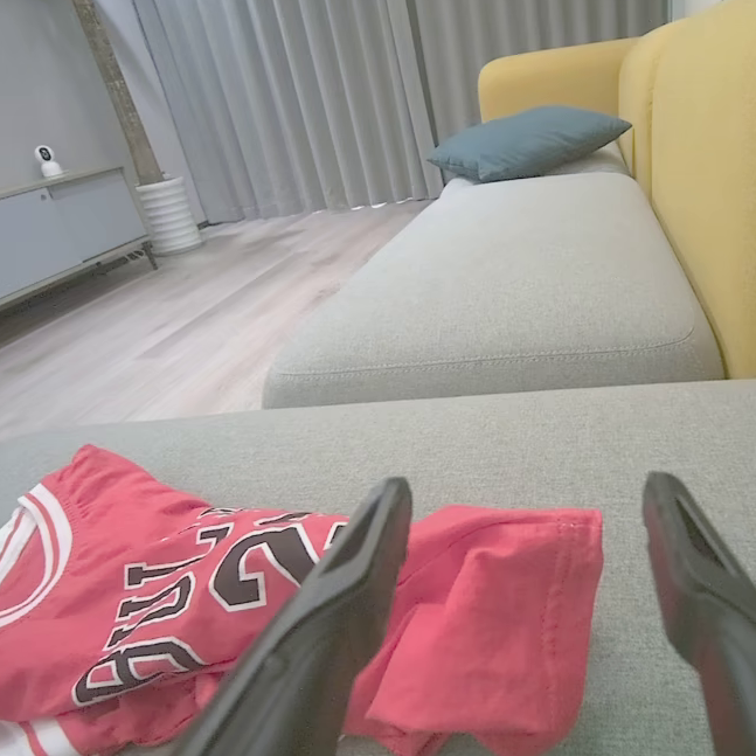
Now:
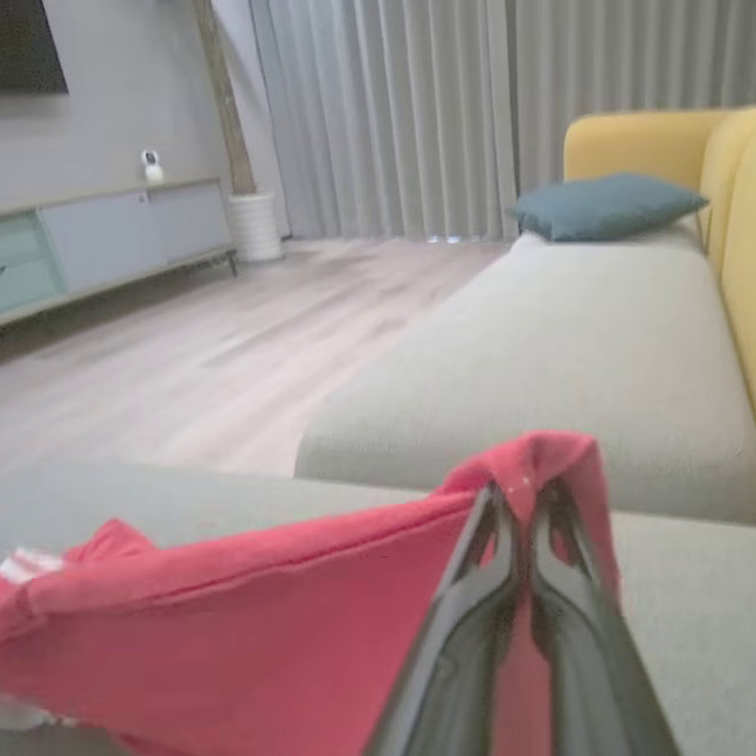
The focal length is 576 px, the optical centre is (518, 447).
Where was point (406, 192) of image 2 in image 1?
[321, 161]
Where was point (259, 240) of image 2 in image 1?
[175, 228]
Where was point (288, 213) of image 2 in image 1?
[200, 197]
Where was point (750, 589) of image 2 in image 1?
[718, 415]
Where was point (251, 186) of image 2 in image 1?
[157, 172]
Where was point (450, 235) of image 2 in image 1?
[374, 201]
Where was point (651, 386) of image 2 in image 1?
[600, 284]
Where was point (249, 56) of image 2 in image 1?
[132, 35]
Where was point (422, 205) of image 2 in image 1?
[340, 174]
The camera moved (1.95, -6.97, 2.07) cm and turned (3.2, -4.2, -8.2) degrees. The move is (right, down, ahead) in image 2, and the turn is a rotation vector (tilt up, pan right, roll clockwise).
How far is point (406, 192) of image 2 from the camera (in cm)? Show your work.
In image 1: (321, 161)
Lens distortion: small
Without the rotation = (321, 161) rotated by (-3.2, 4.2, 8.2) degrees = (410, 184)
Disparity in y = 184 - 192 = -8 px, too small to triangulate
Estimated depth ≈ 369.0 cm
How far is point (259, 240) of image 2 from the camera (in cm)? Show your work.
In image 1: (175, 228)
Lens distortion: small
Without the rotation = (175, 228) rotated by (-3.2, 4.2, 8.2) degrees = (266, 231)
Disparity in y = 231 - 240 = -9 px, too small to triangulate
Estimated depth ≈ 321.8 cm
